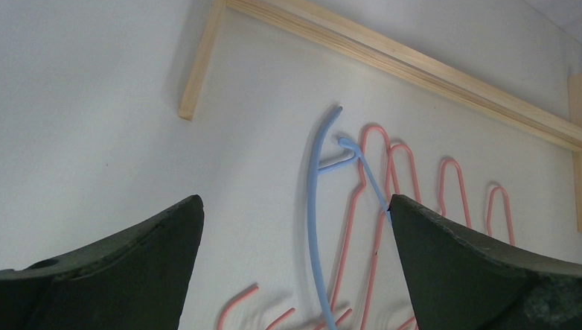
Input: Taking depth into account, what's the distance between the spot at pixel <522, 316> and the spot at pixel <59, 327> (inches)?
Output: About 3.5 inches.
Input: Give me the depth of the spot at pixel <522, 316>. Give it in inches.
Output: Roughly 2.4 inches from the viewpoint.
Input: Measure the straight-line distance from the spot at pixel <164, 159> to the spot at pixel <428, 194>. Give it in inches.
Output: Somewhere around 11.7 inches.
